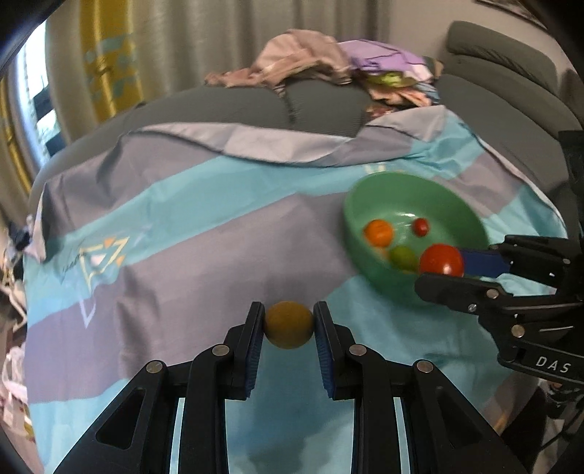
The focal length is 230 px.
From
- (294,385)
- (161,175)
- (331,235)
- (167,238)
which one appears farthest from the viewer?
(161,175)

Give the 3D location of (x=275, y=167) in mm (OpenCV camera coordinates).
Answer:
(-34, -176, 457)

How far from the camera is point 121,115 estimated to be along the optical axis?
0.36 meters

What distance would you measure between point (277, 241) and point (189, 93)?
0.46 meters

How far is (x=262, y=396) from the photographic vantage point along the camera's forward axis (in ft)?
0.60

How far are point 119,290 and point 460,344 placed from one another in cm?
43.3

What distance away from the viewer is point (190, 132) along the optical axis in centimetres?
38.7

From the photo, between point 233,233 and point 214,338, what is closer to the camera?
point 214,338

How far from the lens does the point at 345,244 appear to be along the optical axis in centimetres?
28.0

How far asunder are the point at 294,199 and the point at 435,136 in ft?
1.73

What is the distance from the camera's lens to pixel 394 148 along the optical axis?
48.6 cm

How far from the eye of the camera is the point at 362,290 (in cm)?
22.9

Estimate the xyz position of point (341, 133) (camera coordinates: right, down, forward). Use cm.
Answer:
(13.6, -32.0, 54.5)

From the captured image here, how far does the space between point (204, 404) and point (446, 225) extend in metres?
0.38

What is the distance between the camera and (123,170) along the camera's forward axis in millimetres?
368

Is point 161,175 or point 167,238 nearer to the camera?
point 167,238

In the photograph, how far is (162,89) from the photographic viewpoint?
602 millimetres

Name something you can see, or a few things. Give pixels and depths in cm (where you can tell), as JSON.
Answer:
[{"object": "small yellow fruit", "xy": [288, 325], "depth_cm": 10.1}, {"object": "striped sheet", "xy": [183, 233]}]
